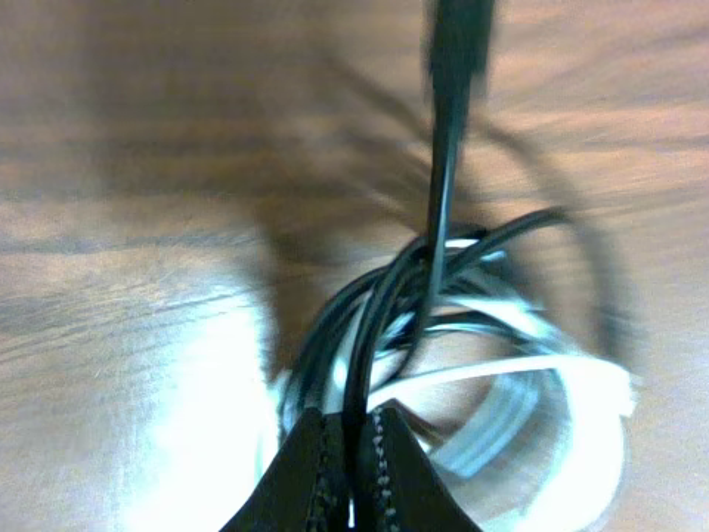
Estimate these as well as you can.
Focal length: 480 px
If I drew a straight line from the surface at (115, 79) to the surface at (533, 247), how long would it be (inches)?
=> Best guess: 5.4 inches.
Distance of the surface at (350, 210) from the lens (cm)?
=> The surface at (350, 210) sits about 14.7 centimetres away.
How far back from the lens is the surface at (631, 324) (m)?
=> Somewhere near 0.185 metres.
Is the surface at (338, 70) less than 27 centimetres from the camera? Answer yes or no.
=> yes
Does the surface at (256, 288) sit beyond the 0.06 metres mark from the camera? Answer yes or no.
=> yes
